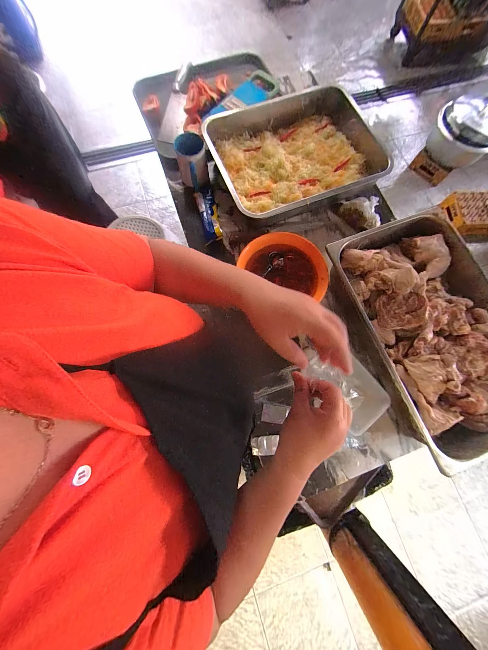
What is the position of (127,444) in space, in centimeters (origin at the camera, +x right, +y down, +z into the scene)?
(-9.2, 9.5, 17.9)

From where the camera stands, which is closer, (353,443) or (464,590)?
(353,443)

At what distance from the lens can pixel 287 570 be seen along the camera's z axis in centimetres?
117.6

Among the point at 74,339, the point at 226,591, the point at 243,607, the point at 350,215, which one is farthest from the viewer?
the point at 243,607

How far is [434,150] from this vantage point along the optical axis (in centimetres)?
170.3

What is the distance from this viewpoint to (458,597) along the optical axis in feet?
3.90

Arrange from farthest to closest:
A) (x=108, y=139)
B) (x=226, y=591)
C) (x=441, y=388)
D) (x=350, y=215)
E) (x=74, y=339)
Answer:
(x=108, y=139) > (x=350, y=215) > (x=441, y=388) > (x=226, y=591) > (x=74, y=339)

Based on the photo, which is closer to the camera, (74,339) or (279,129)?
(74,339)

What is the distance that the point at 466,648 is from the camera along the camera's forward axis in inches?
14.79

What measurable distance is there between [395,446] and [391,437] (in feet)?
0.07

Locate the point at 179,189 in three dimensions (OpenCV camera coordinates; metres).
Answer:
(-0.195, -0.412, 0.684)

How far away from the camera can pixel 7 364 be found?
125 millimetres

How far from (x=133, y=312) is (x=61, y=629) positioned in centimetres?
20.5

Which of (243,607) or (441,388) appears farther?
(243,607)

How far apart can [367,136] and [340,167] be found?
126mm

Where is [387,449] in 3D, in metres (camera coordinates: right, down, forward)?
(0.338, 0.294, 0.534)

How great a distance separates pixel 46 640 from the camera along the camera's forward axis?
121 mm

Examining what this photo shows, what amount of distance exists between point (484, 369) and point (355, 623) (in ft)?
5.03

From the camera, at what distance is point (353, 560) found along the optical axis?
596 millimetres

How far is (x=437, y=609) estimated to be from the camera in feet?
1.43

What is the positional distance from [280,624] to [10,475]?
1771 mm

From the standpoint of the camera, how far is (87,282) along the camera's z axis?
194mm

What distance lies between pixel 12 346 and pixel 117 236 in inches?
7.88
